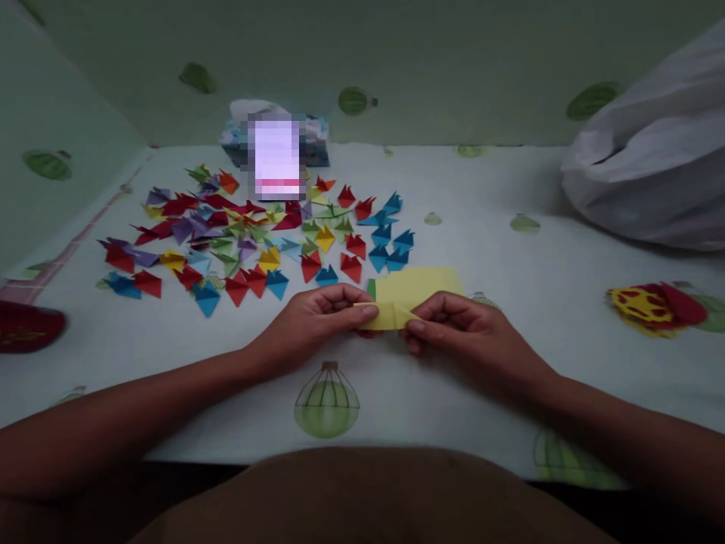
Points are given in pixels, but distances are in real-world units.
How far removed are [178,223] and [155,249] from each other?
60 millimetres

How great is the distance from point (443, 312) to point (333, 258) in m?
0.17

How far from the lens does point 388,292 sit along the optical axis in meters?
0.29

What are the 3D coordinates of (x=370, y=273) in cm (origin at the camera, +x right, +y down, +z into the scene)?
(1.0, 0.2, 31.0)

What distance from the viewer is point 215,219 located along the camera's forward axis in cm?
34.6

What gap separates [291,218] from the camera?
35.3 centimetres

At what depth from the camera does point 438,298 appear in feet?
0.70

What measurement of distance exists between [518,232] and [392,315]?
27.4 centimetres

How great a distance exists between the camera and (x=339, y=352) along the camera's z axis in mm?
252

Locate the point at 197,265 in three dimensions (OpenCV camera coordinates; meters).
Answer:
(-0.223, -0.011, 0.309)

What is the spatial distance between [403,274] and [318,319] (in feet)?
0.51

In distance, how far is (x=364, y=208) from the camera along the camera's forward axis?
1.183 ft

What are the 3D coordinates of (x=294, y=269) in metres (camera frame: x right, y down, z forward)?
(-0.092, -0.005, 0.313)

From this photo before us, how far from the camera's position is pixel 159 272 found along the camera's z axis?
0.30 metres

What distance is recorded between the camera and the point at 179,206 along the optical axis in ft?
1.19

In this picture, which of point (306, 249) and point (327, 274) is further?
point (306, 249)

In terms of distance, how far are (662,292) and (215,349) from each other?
527 mm

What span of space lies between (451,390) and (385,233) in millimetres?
259

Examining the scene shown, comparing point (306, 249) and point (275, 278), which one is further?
point (306, 249)

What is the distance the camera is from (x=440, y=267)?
313 millimetres
